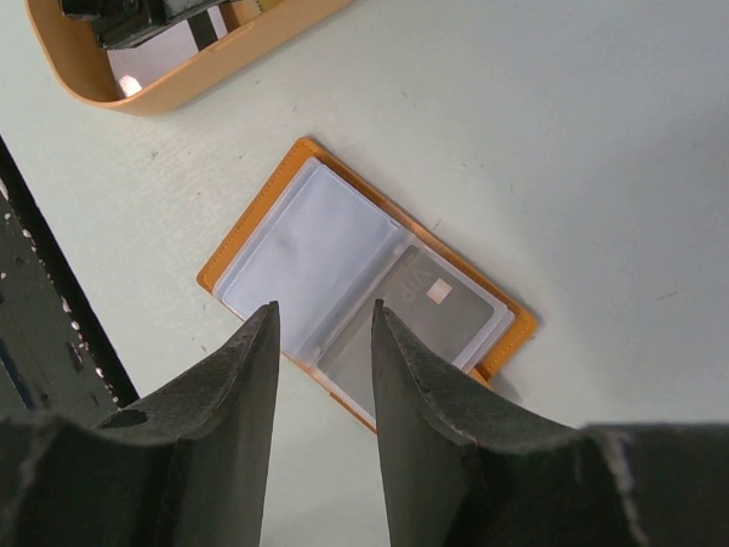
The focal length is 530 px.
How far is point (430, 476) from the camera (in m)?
0.06
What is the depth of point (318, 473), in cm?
30.1
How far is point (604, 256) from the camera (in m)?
0.26
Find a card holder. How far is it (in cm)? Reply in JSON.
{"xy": [323, 250], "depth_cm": 27.5}
